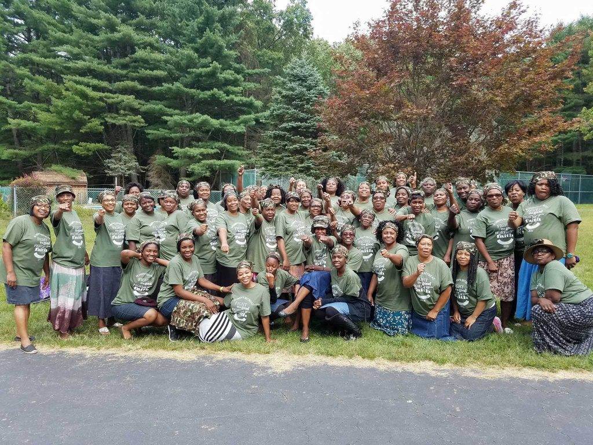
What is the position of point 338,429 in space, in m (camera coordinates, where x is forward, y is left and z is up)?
(3.30, -0.33, -1.62)

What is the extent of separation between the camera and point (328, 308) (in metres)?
5.35

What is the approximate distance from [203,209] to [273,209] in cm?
98

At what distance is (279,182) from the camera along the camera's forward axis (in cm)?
2095

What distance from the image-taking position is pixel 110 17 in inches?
925

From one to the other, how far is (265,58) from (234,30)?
125 inches

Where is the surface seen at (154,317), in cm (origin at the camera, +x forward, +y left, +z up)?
(538, 181, -122)

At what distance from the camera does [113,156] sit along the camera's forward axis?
1011 inches

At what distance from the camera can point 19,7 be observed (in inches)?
1024

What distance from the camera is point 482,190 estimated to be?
20.1ft

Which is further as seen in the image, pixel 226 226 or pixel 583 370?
pixel 226 226

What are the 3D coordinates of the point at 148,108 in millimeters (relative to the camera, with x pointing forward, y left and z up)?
(23562, 8266, 6358)

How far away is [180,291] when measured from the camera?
210 inches

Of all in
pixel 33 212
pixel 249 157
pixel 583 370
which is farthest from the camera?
pixel 249 157

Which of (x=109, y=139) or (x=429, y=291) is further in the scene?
(x=109, y=139)

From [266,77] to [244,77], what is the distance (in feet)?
18.6

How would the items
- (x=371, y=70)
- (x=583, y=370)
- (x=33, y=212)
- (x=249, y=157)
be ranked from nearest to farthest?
(x=583, y=370) < (x=33, y=212) < (x=371, y=70) < (x=249, y=157)

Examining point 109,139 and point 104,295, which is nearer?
point 104,295

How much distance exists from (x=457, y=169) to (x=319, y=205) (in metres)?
6.27

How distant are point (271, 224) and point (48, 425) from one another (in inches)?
140

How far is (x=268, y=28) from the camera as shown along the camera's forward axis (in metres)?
34.5

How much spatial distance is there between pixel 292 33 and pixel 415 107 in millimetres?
28009

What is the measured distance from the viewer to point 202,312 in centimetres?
524
